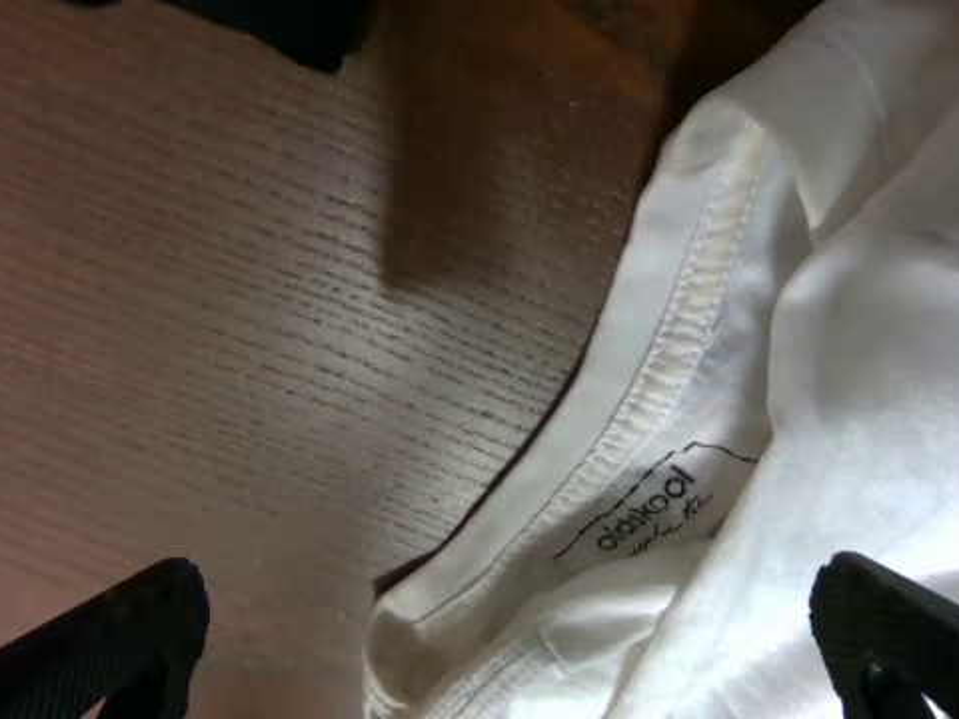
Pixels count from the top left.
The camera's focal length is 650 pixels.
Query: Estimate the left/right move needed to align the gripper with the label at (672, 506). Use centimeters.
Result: 3.9 centimeters right
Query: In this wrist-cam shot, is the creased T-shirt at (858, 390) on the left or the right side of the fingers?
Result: Right
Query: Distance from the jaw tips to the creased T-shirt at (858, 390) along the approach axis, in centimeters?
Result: 2.7 centimeters
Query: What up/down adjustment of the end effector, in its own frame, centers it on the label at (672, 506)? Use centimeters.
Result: 2.6 centimeters down
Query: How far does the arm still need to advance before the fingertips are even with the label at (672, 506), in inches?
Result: 2.0 inches
